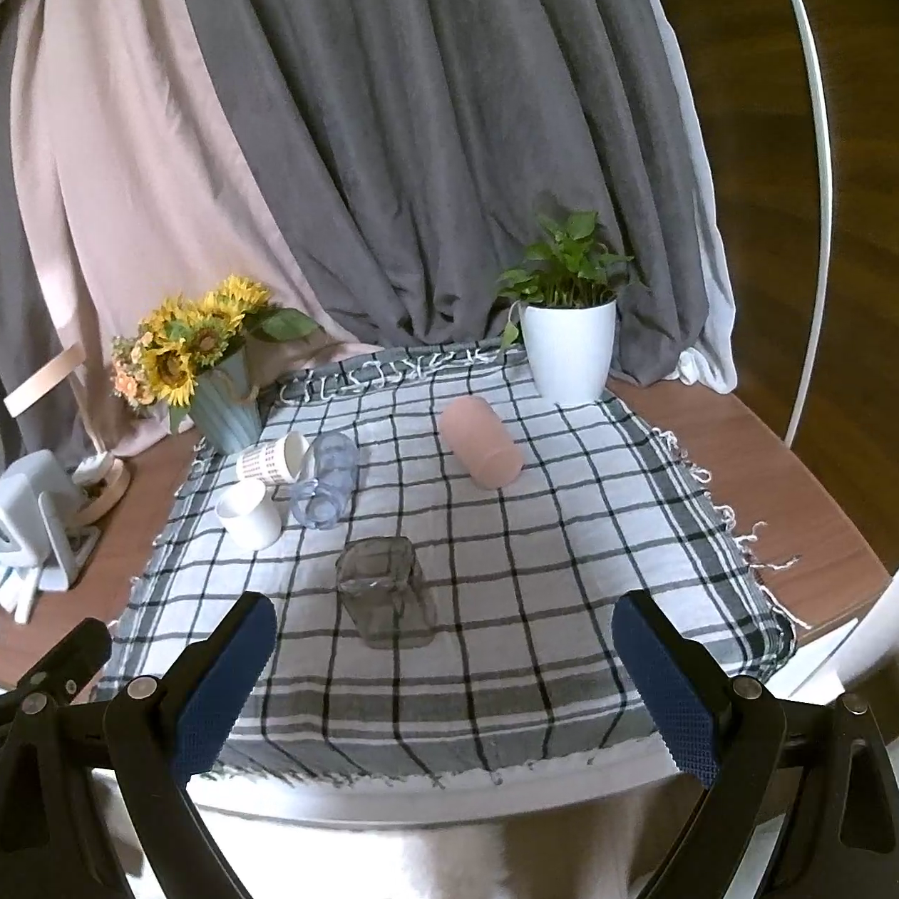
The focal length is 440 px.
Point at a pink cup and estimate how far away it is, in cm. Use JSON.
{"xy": [470, 428], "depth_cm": 50.6}
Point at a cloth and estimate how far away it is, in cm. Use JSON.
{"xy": [522, 679], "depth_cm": 31.9}
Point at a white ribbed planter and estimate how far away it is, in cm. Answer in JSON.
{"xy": [569, 343], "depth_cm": 54.7}
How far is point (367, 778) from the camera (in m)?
0.349
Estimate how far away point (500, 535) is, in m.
0.447
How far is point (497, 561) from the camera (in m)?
0.422
